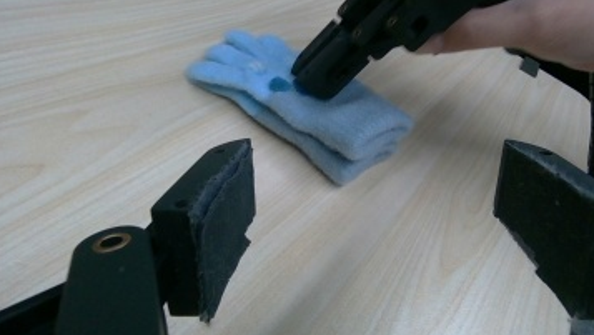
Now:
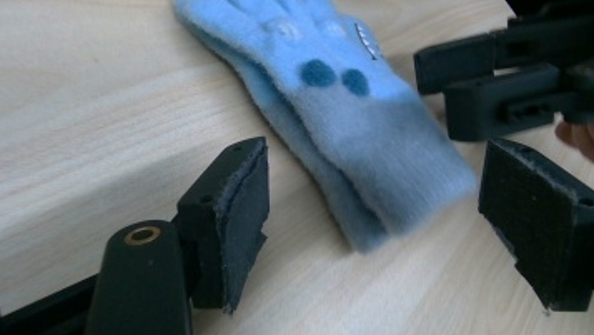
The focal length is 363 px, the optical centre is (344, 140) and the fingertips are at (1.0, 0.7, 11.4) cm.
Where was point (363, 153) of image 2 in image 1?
[318, 118]
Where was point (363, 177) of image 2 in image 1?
[322, 131]
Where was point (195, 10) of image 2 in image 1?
[198, 73]
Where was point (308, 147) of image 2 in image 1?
[286, 127]
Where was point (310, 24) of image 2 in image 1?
[271, 60]
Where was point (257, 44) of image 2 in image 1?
[238, 79]
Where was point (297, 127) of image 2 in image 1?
[276, 119]
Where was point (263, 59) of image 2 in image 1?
[243, 86]
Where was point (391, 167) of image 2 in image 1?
[336, 119]
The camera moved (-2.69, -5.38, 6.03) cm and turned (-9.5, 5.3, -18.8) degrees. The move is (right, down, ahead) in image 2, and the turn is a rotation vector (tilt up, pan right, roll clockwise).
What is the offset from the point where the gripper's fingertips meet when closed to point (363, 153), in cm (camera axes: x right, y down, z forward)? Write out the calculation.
Match in image 1: (318, 118)
Lens distortion: small
Corrected for the turn = (318, 118) rotated by (9.5, -5.3, 18.8) degrees = (302, 44)
Shift in y = 44 - 153 = -109 px
Pixels from centre = 44 - 140 = -96 px
Depth = (focal length * move down - pixels from centre * move ahead) / shift = (363 * (-5.38) - (-96) * 6.03) / (-109) = (-1952.94 - (-578.88)) / (-109) = -1374.06 / (-109) = 12.6 cm
Right of the camera = (x - centre x) * depth / focal length = (363 - 344) * 12.6 / 363 = 0.7 cm
Down from the camera = (y - centre y) * depth / focal length = (153 - 140) * 12.6 / 363 = 0.5 cm
From the fingertips = (right, down, depth) - fingertips = (0.7, 0.5, 12.6) - (1.0, 0.7, 11.4) = (-0.3, -0.2, 1.2) cm
Between the fingers? maybe
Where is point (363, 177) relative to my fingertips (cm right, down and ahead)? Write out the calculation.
Match in image 1: (322, 131)
Lens distortion: small
Corrected for the turn = (322, 131) rotated by (9.5, -5.3, 18.8) degrees = (302, 58)
Shift in y = 58 - 177 = -119 px
Pixels from centre = 58 - 140 = -82 px
Depth = (focal length * move down - pixels from centre * move ahead) / shift = (363 * (-5.38) - (-82) * 6.03) / (-119) = (-1952.94 - (-494.46)) / (-119) = -1458.48 / (-119) = 12.3 cm
Right of the camera = (x - centre x) * depth / focal length = (363 - 344) * 12.3 / 363 = 0.6 cm
Down from the camera = (y - centre y) * depth / focal length = (177 - 140) * 12.3 / 363 = 1.3 cm
From the fingertips = (right, down, depth) - fingertips = (0.6, 1.3, 12.3) - (1.0, 0.7, 11.4) = (-0.4, 0.6, 0.9) cm
Between the fingers? maybe
